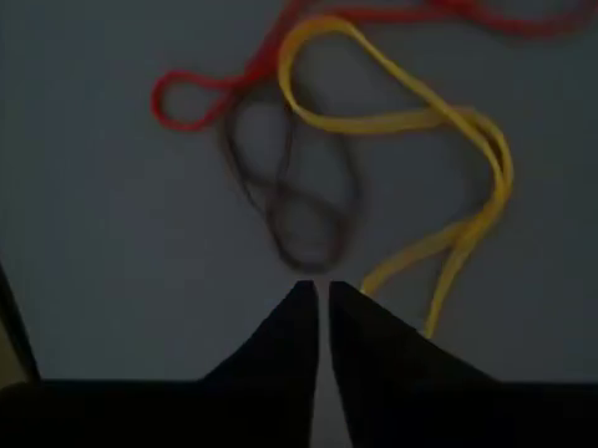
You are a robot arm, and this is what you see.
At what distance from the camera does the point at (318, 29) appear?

Roughly 0.135m.

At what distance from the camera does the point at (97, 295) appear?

Roughly 0.185m.

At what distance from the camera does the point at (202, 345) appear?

Roughly 0.173m.

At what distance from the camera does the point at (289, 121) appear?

Roughly 0.144m.

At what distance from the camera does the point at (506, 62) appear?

Roughly 0.122m.

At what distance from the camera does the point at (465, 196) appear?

Roughly 0.132m.

